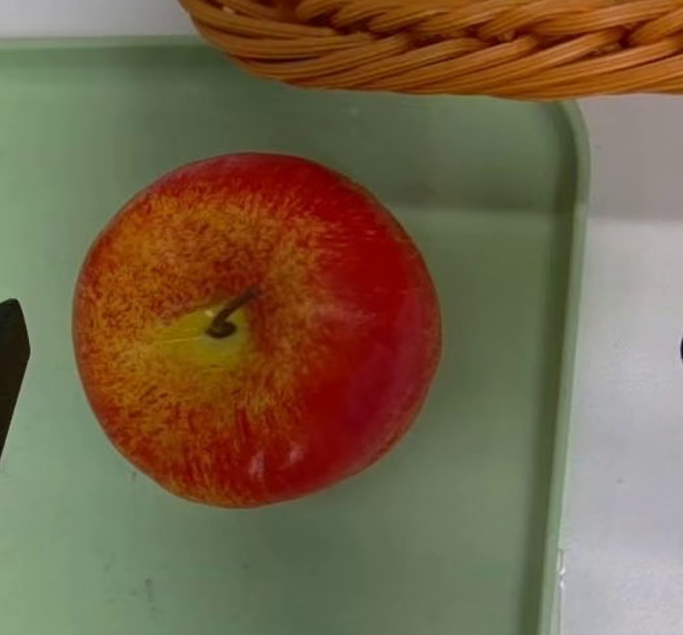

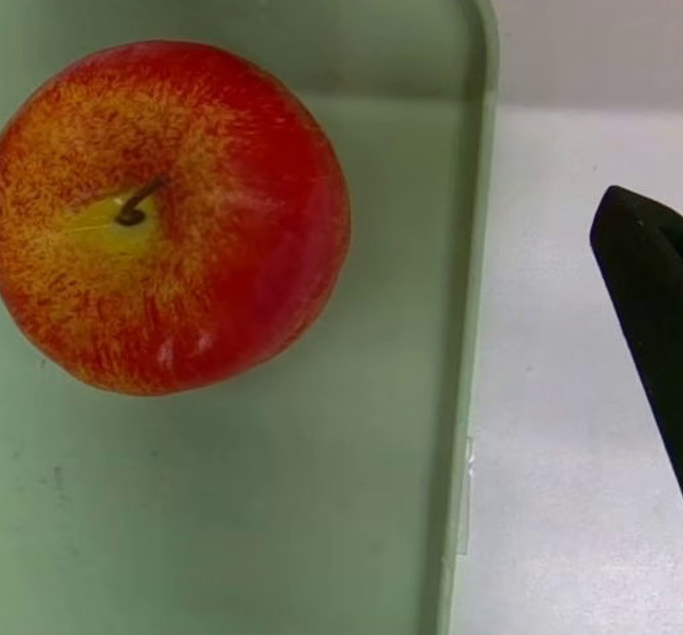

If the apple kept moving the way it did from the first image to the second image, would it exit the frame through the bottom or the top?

the top

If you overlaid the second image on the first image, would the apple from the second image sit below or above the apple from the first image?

above

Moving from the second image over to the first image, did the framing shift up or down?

up

